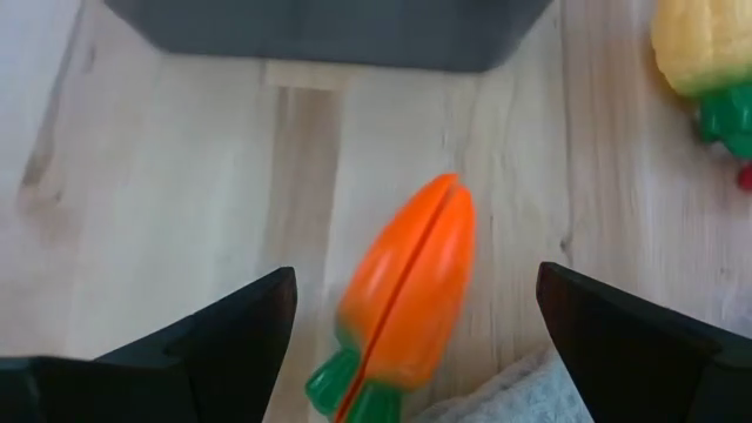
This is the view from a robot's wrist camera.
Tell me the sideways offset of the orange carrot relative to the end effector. 0.1 inches to the left
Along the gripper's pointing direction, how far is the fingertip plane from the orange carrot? 0.2 inches
